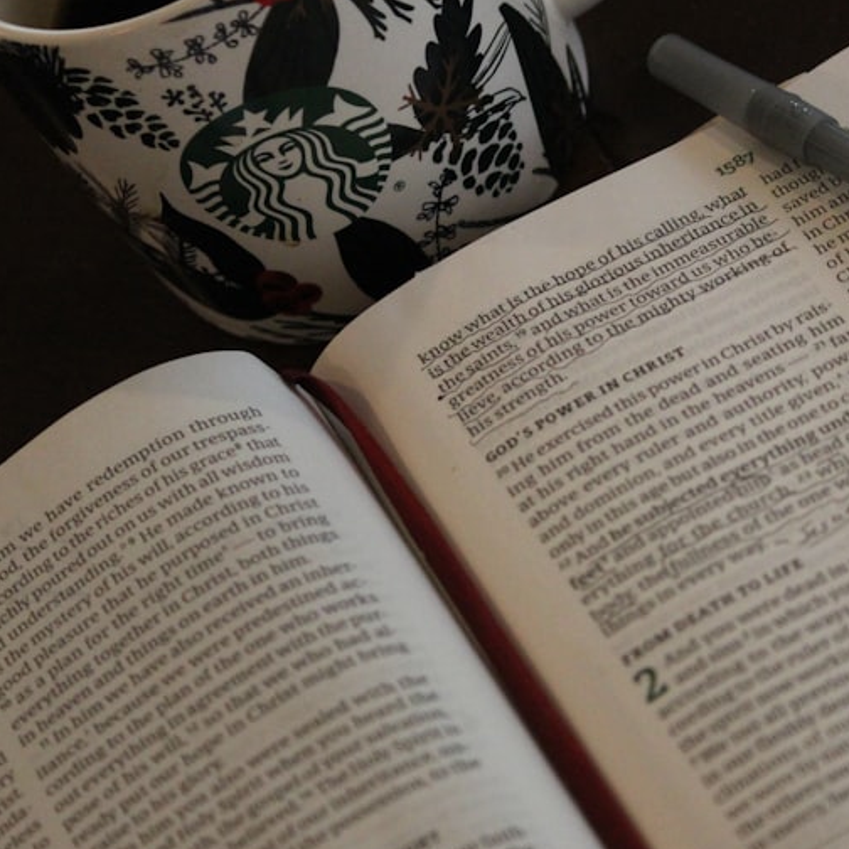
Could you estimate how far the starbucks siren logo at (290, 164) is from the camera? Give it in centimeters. 37.1 centimeters
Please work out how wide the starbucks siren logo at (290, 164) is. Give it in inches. 1.4 inches
